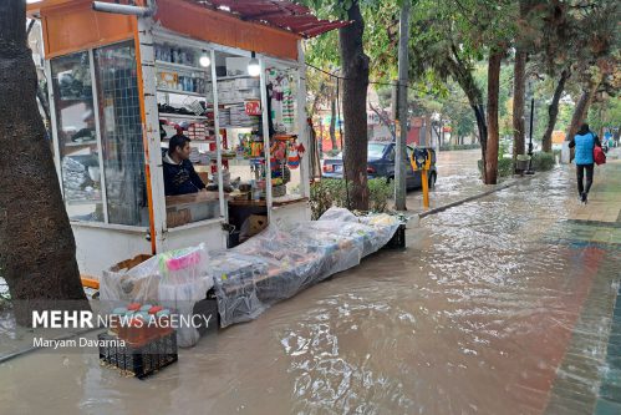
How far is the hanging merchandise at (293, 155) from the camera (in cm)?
710.9
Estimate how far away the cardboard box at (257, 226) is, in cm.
650.0
